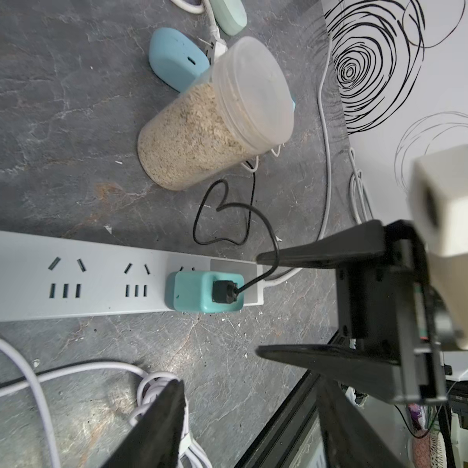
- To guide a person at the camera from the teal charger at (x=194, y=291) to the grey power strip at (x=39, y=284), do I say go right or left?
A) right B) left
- B
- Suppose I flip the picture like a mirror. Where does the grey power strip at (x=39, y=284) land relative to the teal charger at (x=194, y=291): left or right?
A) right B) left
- A
